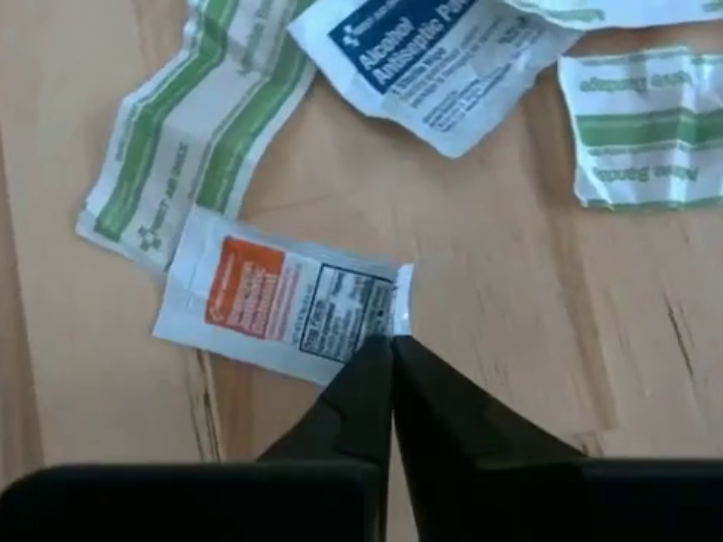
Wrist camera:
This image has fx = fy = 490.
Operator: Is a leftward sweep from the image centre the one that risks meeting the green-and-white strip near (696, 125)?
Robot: no
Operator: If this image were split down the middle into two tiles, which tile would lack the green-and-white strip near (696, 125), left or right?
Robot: left
